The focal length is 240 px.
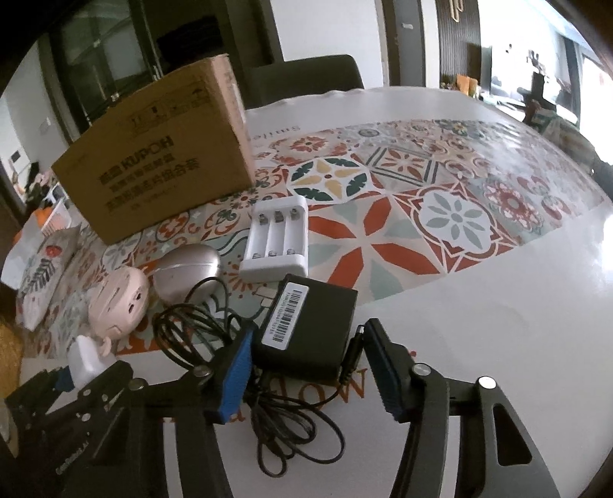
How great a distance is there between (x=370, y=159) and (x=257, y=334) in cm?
22.9

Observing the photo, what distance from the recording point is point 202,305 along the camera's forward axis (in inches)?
6.26

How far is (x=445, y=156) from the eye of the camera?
0.776 feet

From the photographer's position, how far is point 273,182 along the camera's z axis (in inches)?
9.51

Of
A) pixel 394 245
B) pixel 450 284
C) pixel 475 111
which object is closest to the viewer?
pixel 450 284

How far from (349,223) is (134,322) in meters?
0.19

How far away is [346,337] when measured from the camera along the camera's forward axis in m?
0.10

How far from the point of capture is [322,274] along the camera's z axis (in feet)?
0.53

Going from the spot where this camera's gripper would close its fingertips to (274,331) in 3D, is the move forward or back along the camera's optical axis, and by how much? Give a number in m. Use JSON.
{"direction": "back", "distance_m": 0.026}

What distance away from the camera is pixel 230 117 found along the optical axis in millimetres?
176

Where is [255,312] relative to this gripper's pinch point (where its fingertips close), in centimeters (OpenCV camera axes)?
(-3.7, -0.5, 2.2)

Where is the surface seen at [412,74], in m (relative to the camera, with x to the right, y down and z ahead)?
(1.397, -2.587, 2.209)

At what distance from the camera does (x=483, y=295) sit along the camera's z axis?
0.421ft

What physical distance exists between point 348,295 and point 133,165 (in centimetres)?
23.3

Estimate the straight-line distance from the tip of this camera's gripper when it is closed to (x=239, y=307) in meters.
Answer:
0.06

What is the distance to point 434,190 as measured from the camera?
19.8cm

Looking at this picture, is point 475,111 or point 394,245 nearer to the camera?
point 394,245

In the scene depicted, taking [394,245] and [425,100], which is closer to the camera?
[394,245]

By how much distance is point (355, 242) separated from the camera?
0.569 ft

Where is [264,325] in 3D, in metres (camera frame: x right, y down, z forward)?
(-0.021, 0.028, 0.106)

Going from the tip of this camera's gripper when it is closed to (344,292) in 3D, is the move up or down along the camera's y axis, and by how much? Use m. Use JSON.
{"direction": "up", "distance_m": 0.022}

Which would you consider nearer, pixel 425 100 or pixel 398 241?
pixel 398 241

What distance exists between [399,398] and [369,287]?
0.09 meters

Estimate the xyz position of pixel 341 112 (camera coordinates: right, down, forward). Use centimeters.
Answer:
(5.9, -28.5, 37.5)

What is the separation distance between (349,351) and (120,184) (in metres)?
0.27

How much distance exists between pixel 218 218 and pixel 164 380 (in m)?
0.16

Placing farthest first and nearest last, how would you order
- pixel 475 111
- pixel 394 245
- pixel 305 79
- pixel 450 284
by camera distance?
pixel 305 79, pixel 475 111, pixel 394 245, pixel 450 284
